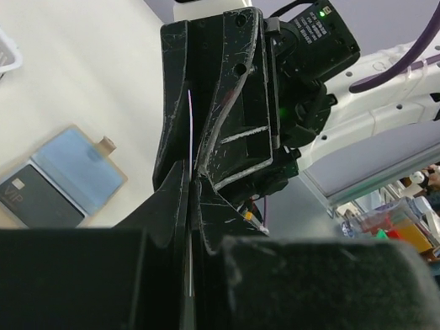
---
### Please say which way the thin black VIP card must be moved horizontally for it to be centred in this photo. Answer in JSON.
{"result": "right"}

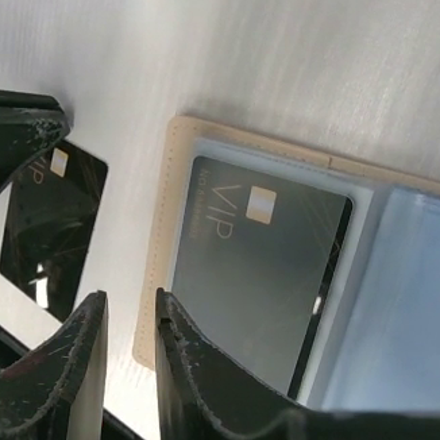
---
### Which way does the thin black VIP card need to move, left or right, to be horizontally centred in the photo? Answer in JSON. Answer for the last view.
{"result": "right"}

